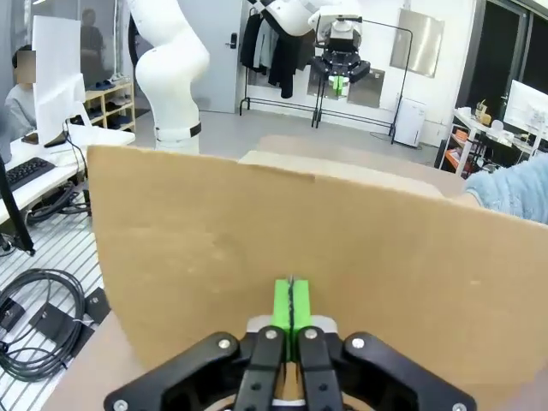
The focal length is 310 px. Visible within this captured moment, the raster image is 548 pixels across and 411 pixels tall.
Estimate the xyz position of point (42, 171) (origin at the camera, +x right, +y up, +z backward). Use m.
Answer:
(-0.686, 0.122, -0.712)

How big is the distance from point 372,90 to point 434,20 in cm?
134.4

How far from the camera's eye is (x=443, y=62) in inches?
128.34

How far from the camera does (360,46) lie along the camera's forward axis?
344.6 cm

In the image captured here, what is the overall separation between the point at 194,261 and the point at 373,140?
3.790 metres

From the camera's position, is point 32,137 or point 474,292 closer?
point 474,292

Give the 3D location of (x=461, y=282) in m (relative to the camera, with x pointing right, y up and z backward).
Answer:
(0.100, -0.037, -0.139)

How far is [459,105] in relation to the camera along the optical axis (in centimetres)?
336.7

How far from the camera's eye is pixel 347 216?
0.440ft

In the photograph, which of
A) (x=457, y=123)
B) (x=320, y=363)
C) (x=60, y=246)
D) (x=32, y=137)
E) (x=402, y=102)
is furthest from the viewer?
(x=402, y=102)

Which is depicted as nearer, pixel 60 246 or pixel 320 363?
pixel 320 363

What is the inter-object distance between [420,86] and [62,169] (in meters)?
4.085

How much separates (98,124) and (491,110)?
4781 mm

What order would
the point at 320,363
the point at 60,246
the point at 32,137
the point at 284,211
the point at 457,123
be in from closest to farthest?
the point at 320,363 → the point at 284,211 → the point at 60,246 → the point at 32,137 → the point at 457,123

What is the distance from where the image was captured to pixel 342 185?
0.425 ft

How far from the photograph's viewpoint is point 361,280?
144 millimetres

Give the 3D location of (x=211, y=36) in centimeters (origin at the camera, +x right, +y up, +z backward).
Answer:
(-81.3, 228.6, -344.7)

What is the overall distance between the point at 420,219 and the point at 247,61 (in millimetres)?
3937

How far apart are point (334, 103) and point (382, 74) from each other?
766mm

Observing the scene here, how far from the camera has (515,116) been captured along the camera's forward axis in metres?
2.088

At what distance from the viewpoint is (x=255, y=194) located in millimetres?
137

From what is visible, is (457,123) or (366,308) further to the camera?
(457,123)

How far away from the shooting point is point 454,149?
9.312ft
